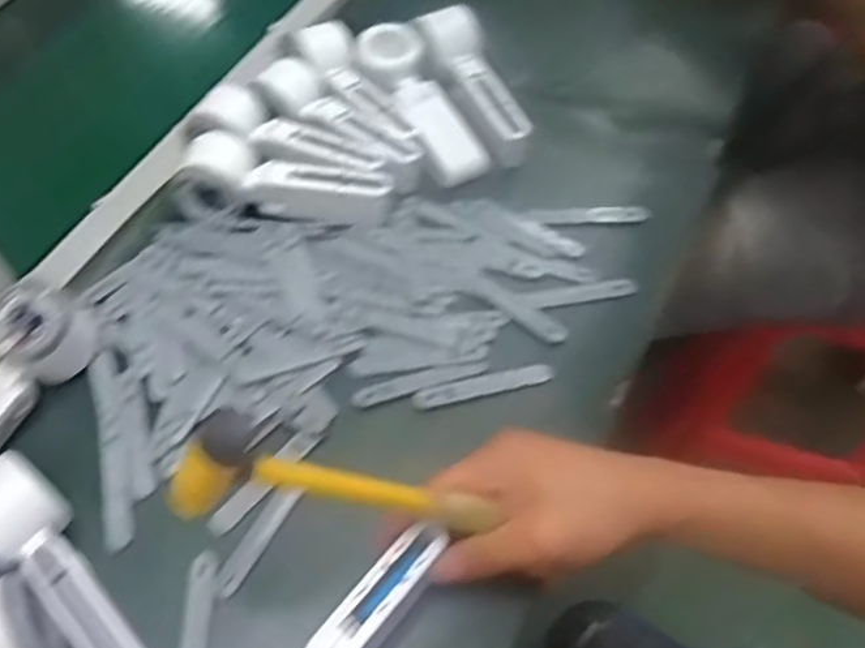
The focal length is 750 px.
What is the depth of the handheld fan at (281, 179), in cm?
59.7
